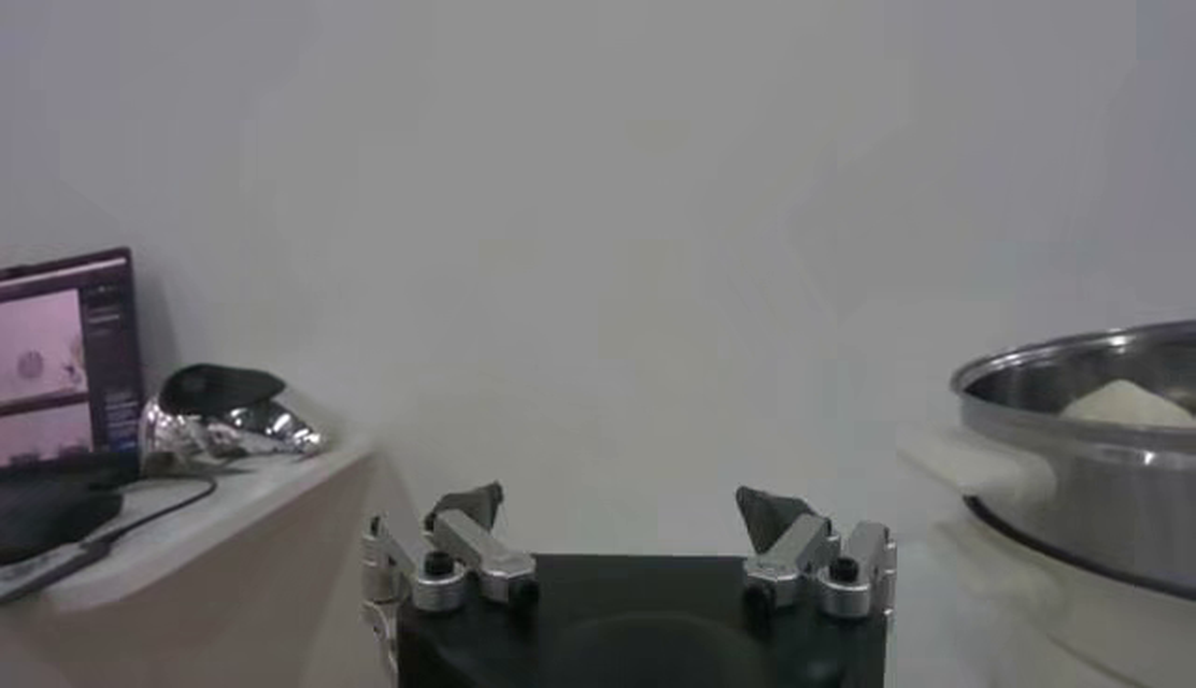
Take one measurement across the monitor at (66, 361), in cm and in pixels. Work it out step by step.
True size ≈ 24.6 cm
Opposite edges: (59, 261), (73, 456)
Apparent size = √((73 - 59)² + (456 - 261)²) = 196 px
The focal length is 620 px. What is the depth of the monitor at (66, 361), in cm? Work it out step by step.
Distance from the camera = focal length × true size / apparent size = 620 × 24.6 / 196 = 77.8 cm
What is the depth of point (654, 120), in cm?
67.6
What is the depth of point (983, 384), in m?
0.444
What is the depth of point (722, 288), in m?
0.680
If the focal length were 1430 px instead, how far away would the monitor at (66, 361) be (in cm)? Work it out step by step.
Distance from the camera = focal length × true size / apparent size = 1430 × 24.6 / 196 = 179.5 cm
